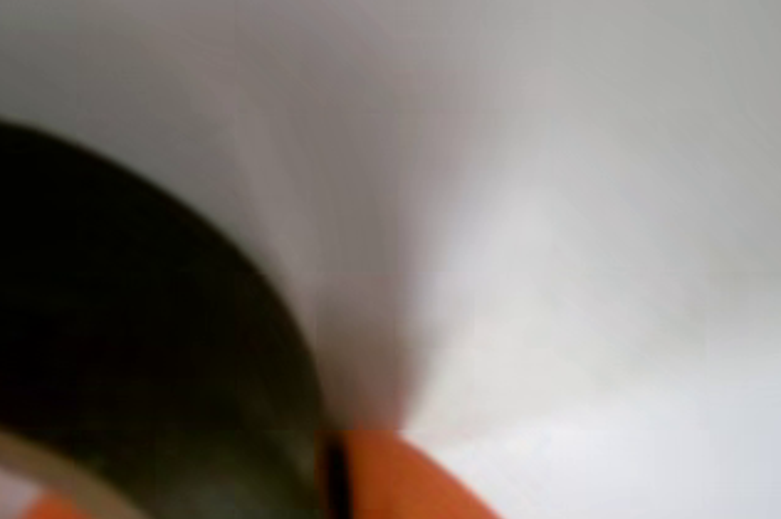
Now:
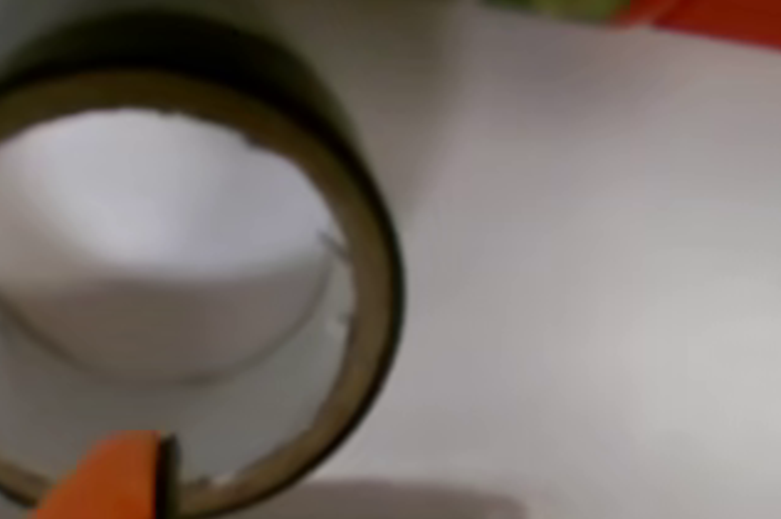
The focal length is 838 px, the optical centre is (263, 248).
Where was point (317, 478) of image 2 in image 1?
out of view
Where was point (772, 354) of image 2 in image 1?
out of view
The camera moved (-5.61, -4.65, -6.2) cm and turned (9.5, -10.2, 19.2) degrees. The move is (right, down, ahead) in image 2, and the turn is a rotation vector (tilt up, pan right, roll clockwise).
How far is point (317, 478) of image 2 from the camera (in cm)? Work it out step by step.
Same point in image 1: out of view, so can't triangulate
Estimated depth ≈ 10.4 cm
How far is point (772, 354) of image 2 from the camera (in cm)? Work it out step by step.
Same point in image 1: out of view, so can't triangulate
Estimated depth ≈ 9.7 cm
